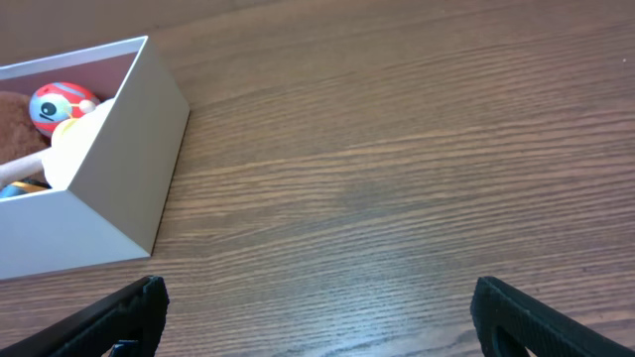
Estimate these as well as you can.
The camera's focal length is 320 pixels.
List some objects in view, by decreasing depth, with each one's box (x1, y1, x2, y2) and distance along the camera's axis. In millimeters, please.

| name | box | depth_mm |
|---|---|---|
| pale yellow plush toy | [0, 99, 114, 188] | 261 |
| white box | [0, 37, 190, 279] | 218 |

